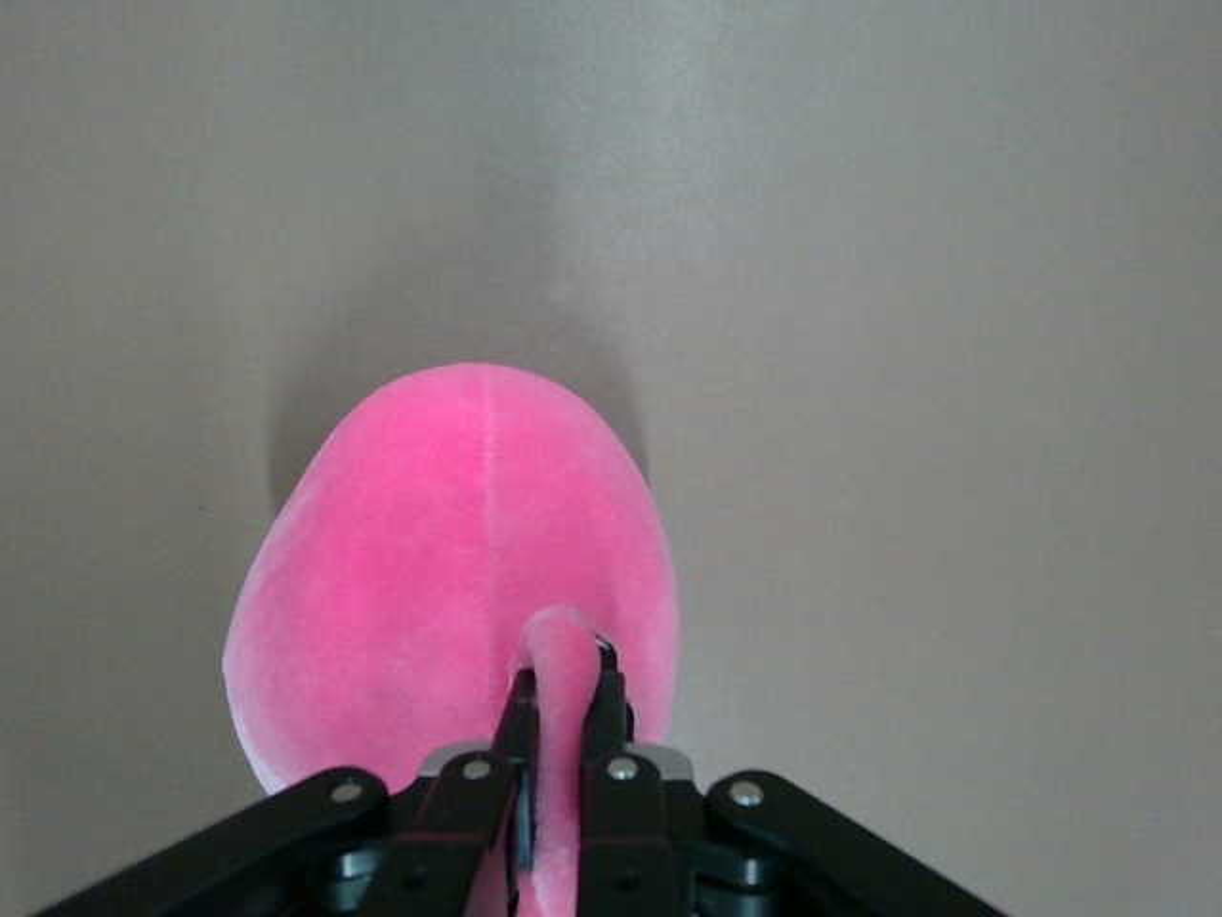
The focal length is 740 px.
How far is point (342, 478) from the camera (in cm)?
19.2
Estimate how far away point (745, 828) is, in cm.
10.5
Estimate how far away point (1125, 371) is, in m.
0.32
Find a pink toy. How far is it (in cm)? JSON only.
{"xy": [472, 524], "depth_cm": 18.6}
